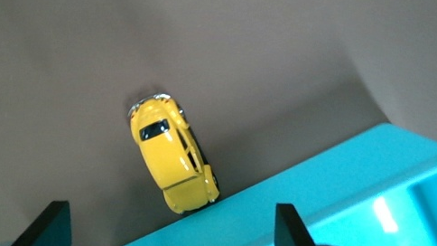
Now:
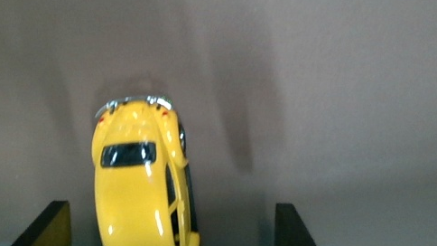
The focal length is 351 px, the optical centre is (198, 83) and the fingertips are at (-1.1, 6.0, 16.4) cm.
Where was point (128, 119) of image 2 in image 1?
[147, 111]
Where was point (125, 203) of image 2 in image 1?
[161, 156]
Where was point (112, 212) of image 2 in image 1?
[155, 163]
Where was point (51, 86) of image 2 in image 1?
[95, 108]
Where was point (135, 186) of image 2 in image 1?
[163, 145]
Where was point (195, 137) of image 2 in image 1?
[189, 109]
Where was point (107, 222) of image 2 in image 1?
[155, 170]
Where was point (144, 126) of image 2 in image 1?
[157, 112]
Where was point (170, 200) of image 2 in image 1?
[184, 147]
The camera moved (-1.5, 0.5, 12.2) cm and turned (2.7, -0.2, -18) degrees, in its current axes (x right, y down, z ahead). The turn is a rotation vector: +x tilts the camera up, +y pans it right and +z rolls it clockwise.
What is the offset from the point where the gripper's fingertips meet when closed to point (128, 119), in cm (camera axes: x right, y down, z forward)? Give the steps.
Same point in image 1: (147, 111)
Lens distortion: small
With the camera's turn undone = (147, 111) rotated by (-2.7, 0.2, 18) degrees = (139, 110)
Disparity in x = 139 − 128 = 11 px
Pixels from centre = 139 − 198 = -59 px
Depth = (focal length × move right − pixels from centre × move ahead) / disparity = (351 × (-1.5) − (-59) × 12.2) / 11 = (-526.5 − (-719.8)) / 11 = 193.3 / 11 = 17.6 cm
Right of the camera = (x − centre x) × depth / focal length = (128 − 198) × 17.6 / 351 = -3.5 cm
Down from the camera = (y − centre y) × depth / focal length = (119 − 83) × 17.6 / 351 = 1.8 cm
From the fingertips = (right, down, depth) − fingertips = (-3.5, 1.8, 17.6) − (-1.1, 6.0, 16.4) = (-2.4, -4.2, 1.2) cm
Between the fingers? no
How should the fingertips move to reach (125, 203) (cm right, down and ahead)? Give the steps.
Same point in image 1: (161, 156)
Lens distortion: small
With the camera's turn undone = (161, 156) rotated by (-2.7, 0.2, 18) degrees = (138, 158)
Disparity in y = 158 − 203 = -45 px
Pixels from centre = 158 − 83 = 75 px
Depth = (focal length × move down − pixels from centre × move ahead) / disparity = (351 × 0.5 − 75 × 12.2) / (-45) = (175.5 − 915) / (-45) = -739.5 / (-45) = 16.4 cm
Right of the camera = (x − centre x) × depth / focal length = (125 − 198) × 16.4 / 351 = -3.4 cm
Down from the camera = (y − centre y) × depth / focal length = (203 − 83) × 16.4 / 351 = 5.6 cm
From the fingertips = (right, down, depth) − fingertips = (-3.4, 5.6, 16.4) − (-1.1, 6.0, 16.4) = (-2.3, -0.4, 0.0) cm
Between the fingers? maybe
